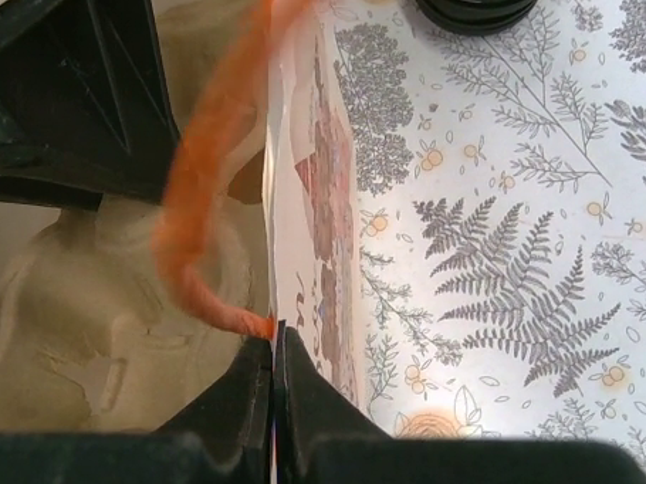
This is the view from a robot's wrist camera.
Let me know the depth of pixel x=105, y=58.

0.139 metres.

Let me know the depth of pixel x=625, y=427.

0.353 metres.

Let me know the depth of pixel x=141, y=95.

0.161 metres.

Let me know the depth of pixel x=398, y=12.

0.426 metres.

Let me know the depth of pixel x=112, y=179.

0.149 metres.

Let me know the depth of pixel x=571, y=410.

0.360 metres.

